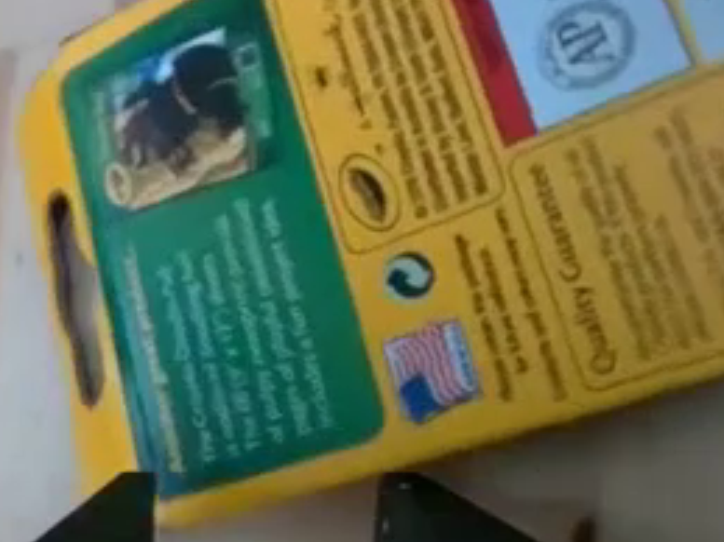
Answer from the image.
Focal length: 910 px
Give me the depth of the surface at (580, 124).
0.103 m
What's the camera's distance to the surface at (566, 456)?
0.108 m
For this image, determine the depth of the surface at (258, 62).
0.116 m
